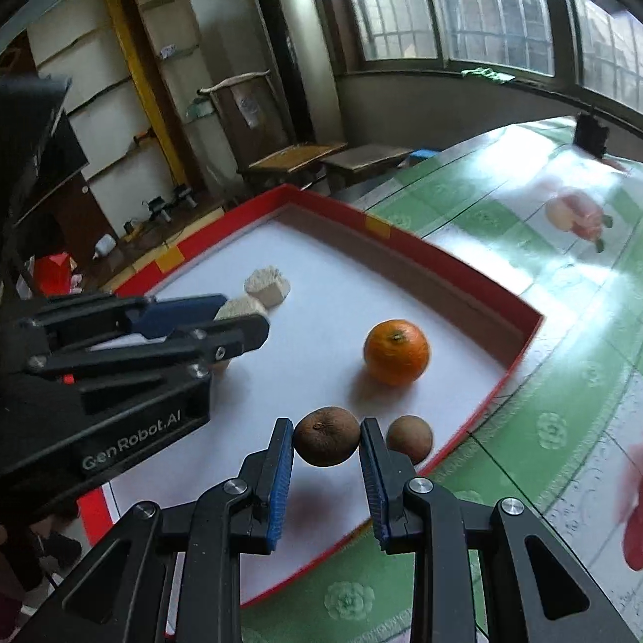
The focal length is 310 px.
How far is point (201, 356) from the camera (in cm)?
10.2
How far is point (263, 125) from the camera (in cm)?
129.4
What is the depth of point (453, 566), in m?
0.05
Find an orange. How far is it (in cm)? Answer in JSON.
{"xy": [396, 346], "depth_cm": 13.9}
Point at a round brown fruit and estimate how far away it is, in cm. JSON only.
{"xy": [327, 434], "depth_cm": 11.1}
